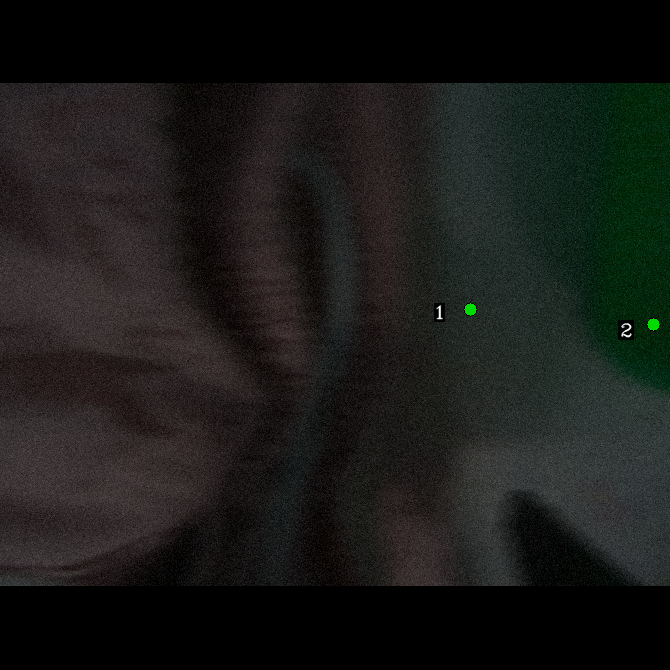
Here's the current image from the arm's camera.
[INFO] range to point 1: 11.5 centimetres.
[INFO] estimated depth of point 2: 8.5 centimetres.
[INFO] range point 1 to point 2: 5.9 centimetres.
